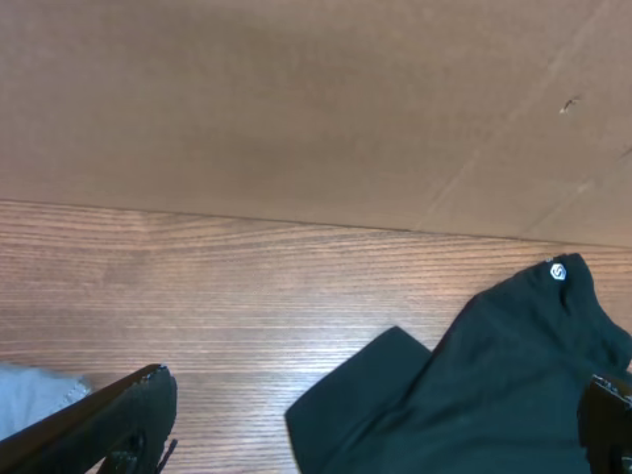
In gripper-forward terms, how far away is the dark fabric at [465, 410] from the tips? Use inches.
9.7
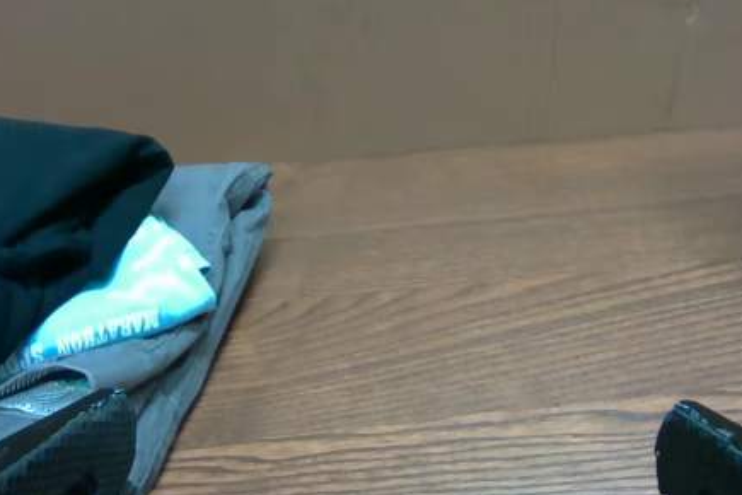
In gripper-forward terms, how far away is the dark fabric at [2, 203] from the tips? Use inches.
7.4
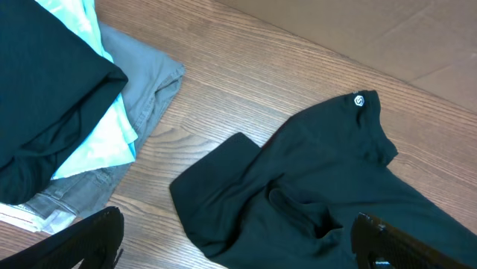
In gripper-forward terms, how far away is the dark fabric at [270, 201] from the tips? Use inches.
9.1
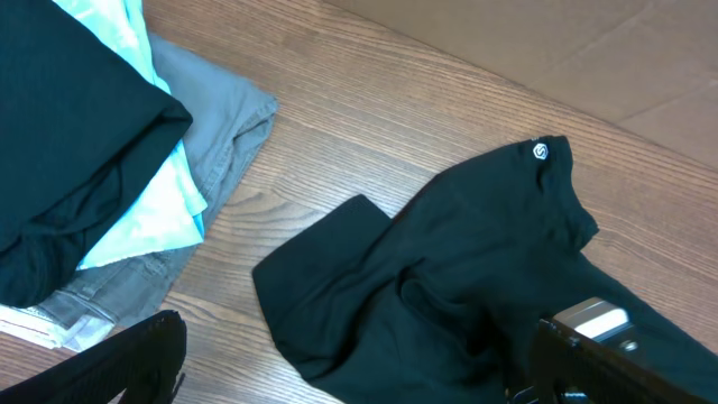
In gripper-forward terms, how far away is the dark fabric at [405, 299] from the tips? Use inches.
9.2
